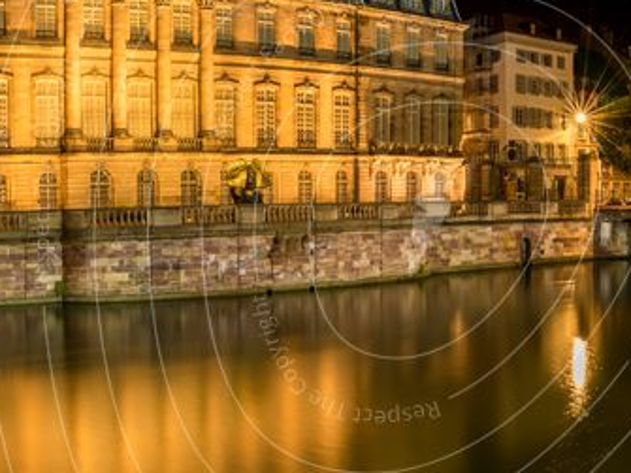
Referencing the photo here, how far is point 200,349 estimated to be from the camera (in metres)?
37.8

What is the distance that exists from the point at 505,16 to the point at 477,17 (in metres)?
2.05

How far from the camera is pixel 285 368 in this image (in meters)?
34.8

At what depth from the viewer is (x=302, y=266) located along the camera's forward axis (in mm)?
52276

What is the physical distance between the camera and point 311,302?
48829 millimetres

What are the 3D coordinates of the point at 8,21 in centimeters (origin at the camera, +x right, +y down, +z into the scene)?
(-1316, -924, 5255)

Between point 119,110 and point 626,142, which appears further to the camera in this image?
point 626,142

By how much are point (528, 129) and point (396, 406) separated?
5137 centimetres

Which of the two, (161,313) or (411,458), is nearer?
(411,458)

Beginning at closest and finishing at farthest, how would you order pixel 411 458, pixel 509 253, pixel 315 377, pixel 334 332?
1. pixel 411 458
2. pixel 315 377
3. pixel 334 332
4. pixel 509 253

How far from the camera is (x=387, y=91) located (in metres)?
64.4

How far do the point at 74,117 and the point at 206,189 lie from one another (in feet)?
23.6

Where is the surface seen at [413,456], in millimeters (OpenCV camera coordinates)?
(1970, 4441, 23474)

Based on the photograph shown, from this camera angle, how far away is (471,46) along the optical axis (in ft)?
257

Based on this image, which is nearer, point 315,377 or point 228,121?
point 315,377

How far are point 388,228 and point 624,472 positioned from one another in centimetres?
3515

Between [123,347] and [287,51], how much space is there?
25172 mm

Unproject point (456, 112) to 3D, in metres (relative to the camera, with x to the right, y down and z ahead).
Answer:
(8.36, -7.35, 69.23)

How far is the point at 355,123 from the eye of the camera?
63097 millimetres

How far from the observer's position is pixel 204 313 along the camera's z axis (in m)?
45.2

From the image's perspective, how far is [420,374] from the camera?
108 feet

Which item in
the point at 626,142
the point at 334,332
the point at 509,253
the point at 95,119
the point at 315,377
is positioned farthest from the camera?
the point at 626,142

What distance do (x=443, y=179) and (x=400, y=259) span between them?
42.3 feet
